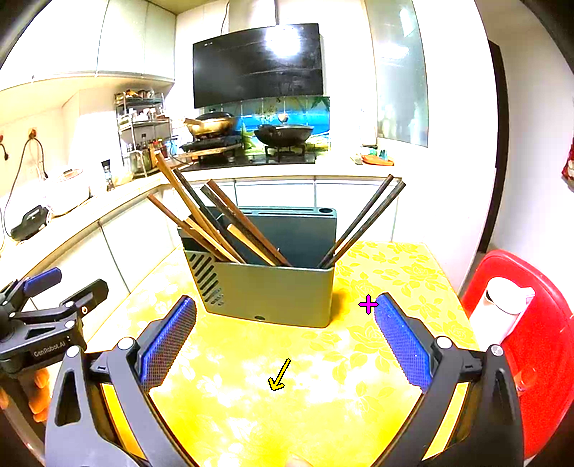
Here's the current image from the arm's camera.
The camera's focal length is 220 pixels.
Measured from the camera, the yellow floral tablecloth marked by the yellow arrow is 0.227 m away.
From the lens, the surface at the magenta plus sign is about 0.347 m away.
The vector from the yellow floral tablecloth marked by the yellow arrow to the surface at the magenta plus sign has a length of 0.211 m.
